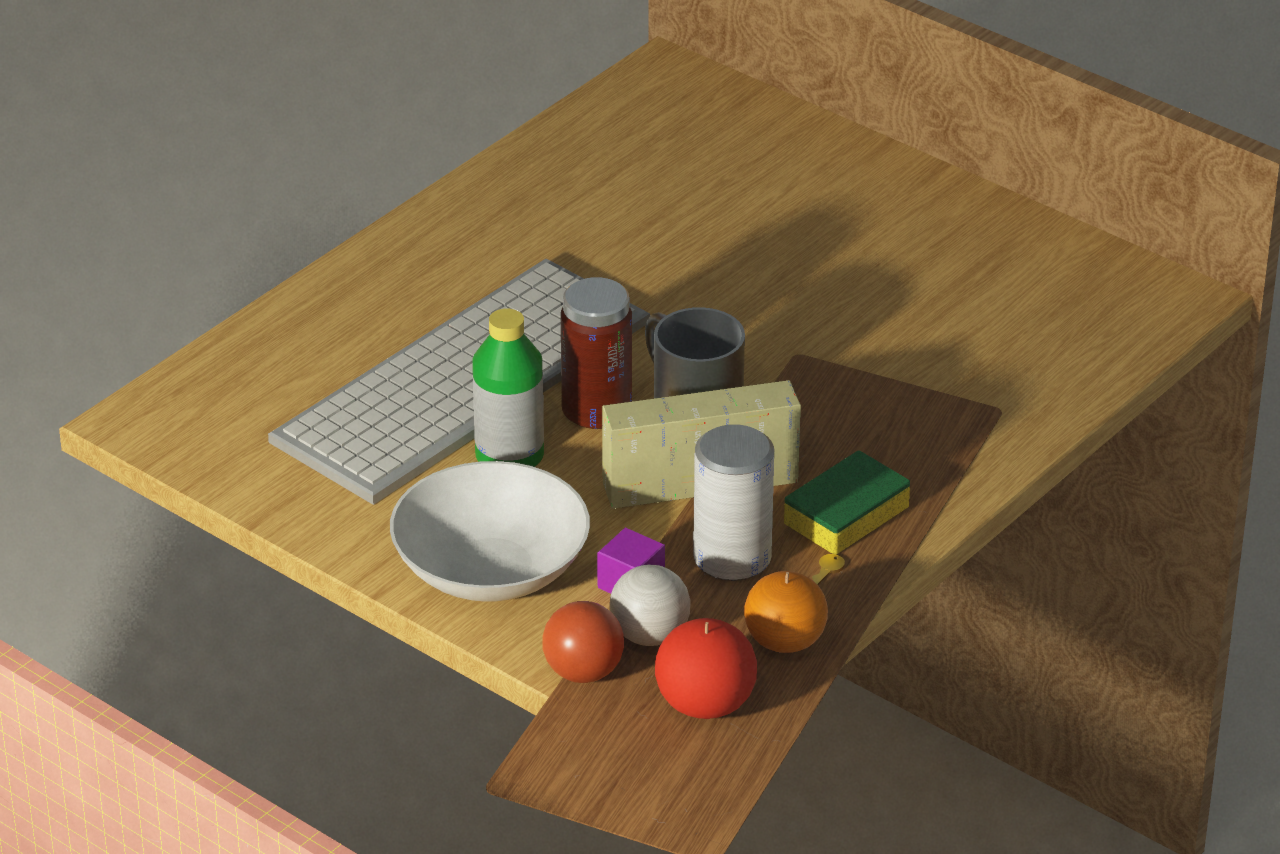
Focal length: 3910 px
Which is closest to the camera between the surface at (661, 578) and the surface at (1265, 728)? surface at (661, 578)
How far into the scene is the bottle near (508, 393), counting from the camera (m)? 3.36
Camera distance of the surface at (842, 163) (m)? 3.79
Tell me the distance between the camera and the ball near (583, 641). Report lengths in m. 3.15
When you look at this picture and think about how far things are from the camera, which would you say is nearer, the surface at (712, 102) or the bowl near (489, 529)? bowl near (489, 529)
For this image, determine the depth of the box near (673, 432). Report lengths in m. 3.33
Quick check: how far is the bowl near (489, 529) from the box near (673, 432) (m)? 0.18
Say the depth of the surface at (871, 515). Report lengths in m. 3.33
